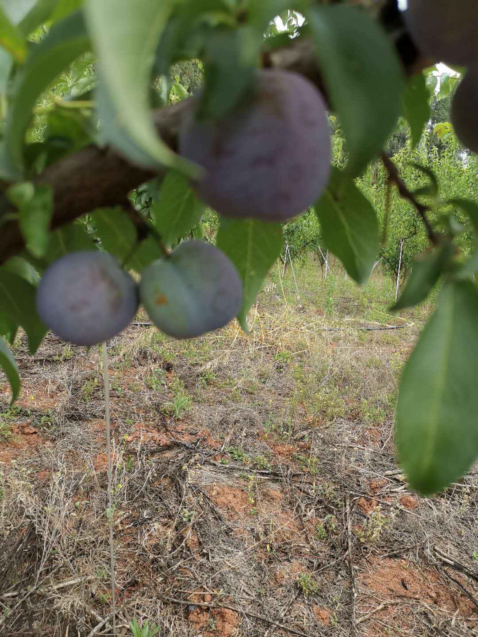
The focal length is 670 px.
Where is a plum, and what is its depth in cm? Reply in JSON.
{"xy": [263, 150], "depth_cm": 22.8}
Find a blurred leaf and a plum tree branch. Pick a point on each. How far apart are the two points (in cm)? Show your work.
Blurred leaf: pixel (358, 79), depth ≈ 21.8 cm
Plum tree branch: pixel (408, 196), depth ≈ 27.9 cm
Gap in the image plane ≈ 4.2 cm
Depth gap = 27.9 − 21.8 = 6.1 cm
Total distance = √(gap in the image plane² + depth gap²) = √(4.2² + 6.1²) = 7.4 cm
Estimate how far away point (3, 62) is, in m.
0.261
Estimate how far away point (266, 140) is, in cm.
22.7
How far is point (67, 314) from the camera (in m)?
0.261
